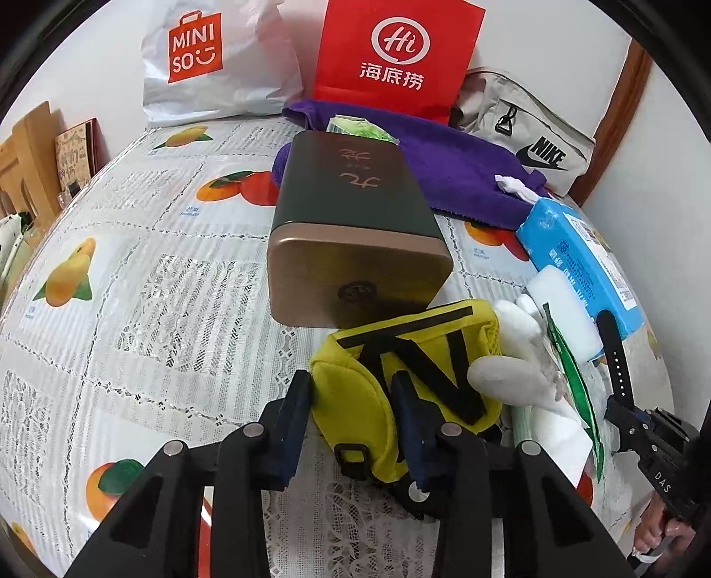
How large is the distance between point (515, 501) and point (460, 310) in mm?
100

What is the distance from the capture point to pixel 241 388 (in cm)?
11.9

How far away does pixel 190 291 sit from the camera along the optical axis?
142mm

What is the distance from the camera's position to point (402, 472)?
99 millimetres

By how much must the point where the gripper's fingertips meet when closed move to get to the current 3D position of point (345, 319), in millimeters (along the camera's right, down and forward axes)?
(-3, -29, 12)

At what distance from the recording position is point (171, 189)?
0.192m

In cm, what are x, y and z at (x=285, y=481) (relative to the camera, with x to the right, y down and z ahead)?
(-1.9, 5.0, 6.7)

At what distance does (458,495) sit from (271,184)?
24.2 centimetres

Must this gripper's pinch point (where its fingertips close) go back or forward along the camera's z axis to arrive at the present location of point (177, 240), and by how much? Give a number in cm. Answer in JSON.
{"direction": "forward", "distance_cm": 3.1}

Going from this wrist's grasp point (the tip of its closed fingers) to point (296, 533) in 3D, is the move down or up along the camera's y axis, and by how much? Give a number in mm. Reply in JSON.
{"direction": "down", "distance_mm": 61}

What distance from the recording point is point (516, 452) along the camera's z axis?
0.213 ft

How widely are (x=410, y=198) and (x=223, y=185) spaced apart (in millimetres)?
171

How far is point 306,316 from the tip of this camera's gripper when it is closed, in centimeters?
3.8

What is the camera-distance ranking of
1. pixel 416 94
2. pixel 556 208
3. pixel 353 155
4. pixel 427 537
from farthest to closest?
pixel 416 94, pixel 556 208, pixel 353 155, pixel 427 537

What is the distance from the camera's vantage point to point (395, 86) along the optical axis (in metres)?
0.310

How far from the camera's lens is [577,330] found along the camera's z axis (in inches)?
5.77

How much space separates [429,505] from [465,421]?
4.5 centimetres

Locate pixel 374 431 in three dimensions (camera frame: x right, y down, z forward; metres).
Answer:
(0.009, 0.049, 0.101)

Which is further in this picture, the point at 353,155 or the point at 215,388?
the point at 353,155

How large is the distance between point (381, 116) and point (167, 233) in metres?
0.317

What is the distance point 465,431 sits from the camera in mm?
75

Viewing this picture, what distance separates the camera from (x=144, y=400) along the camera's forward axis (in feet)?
0.332

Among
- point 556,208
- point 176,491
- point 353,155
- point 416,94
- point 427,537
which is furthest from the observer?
point 416,94

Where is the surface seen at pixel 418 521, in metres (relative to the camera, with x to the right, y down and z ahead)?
(0.032, 0.101, 0.098)

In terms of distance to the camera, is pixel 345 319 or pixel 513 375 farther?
pixel 345 319

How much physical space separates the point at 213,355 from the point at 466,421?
0.432 ft

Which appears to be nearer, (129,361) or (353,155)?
(129,361)
